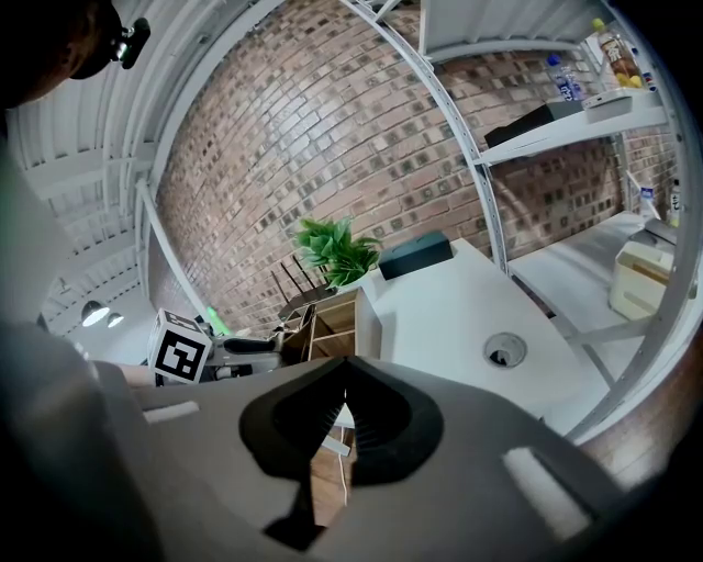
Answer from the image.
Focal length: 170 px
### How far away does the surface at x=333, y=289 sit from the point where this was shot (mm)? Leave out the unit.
670

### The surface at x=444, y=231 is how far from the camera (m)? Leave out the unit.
0.570

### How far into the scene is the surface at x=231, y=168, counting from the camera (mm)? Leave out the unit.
685

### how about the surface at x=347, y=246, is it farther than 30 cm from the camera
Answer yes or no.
Yes

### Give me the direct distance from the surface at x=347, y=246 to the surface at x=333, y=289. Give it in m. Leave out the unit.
0.289

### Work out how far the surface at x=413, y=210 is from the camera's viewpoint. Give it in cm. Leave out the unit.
57.2

